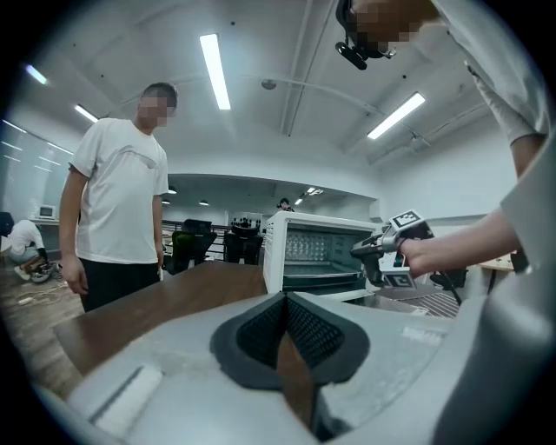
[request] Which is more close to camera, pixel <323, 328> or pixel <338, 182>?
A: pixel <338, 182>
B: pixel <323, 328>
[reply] B
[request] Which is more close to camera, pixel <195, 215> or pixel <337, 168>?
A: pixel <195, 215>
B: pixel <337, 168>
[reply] B
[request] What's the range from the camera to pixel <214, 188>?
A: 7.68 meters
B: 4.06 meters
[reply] B
